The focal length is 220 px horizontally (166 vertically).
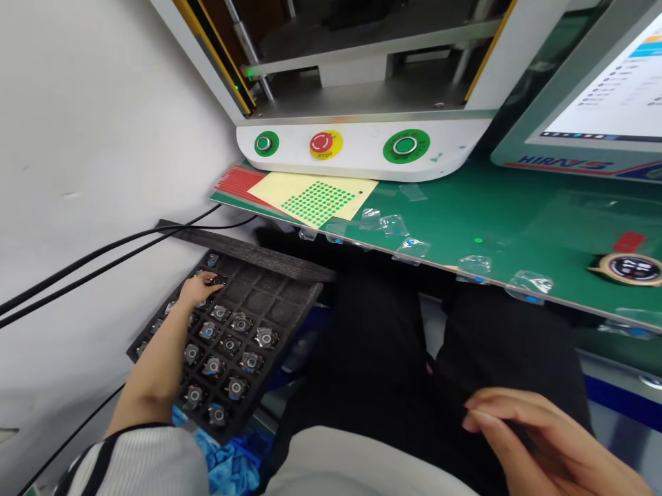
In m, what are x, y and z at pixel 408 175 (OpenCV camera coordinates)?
(0.113, -0.147, 0.377)

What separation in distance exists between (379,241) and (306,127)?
289mm

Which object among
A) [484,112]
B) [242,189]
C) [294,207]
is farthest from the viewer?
[242,189]

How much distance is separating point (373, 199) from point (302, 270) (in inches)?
7.91

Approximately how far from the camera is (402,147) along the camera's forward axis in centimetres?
34.7

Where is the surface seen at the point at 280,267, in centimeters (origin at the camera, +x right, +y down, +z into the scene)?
(-7.7, 4.0, 32.5)

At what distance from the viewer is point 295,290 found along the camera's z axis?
498mm

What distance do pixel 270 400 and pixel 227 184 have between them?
102.8 cm

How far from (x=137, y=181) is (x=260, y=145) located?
0.860 ft

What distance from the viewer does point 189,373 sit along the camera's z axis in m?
0.423

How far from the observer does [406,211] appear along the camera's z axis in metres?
0.378

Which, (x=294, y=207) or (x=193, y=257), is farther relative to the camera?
(x=193, y=257)

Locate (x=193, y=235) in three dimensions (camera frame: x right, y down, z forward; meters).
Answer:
(-0.269, -0.032, 0.384)

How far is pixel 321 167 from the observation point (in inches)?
15.85

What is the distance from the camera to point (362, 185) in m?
0.411

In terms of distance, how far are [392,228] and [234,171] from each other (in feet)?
1.288

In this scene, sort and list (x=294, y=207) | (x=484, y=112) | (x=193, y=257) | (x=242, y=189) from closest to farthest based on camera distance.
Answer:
1. (x=484, y=112)
2. (x=294, y=207)
3. (x=242, y=189)
4. (x=193, y=257)

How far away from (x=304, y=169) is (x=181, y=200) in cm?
29.6

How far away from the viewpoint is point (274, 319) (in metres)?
0.464

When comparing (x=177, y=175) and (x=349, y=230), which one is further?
(x=177, y=175)

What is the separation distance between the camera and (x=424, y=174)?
1.219 feet

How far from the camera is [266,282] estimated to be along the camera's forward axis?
0.505 meters
